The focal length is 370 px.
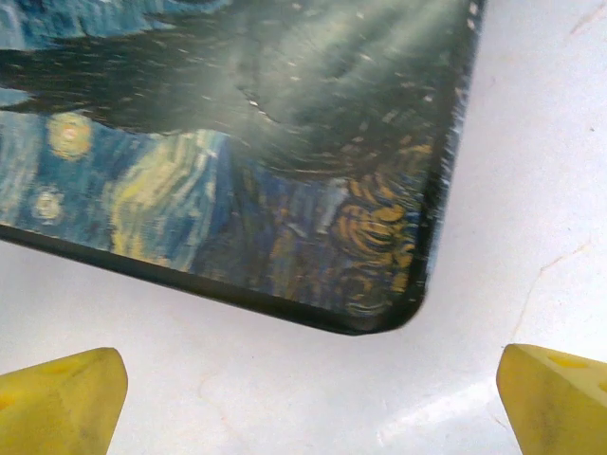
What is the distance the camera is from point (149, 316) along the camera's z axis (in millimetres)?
198

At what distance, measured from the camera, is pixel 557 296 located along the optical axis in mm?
142

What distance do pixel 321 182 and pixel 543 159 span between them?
0.088 metres

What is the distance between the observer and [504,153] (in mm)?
146

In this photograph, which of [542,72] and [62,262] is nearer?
[542,72]

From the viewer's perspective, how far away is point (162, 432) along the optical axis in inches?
7.76

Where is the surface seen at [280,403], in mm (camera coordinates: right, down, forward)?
(-11, 84, 177)

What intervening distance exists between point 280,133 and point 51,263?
0.528 feet

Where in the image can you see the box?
[237, 172]

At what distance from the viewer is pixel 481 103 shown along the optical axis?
148 millimetres

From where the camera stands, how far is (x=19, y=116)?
0.224 m

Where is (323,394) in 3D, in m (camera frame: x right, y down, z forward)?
(0.009, 0.077, 0.170)

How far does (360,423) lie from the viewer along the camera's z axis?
6.51 inches

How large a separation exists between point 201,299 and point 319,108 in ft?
0.358

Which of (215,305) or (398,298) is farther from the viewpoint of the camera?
(215,305)

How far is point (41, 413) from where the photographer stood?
0.067 meters

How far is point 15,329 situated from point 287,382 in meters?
0.181
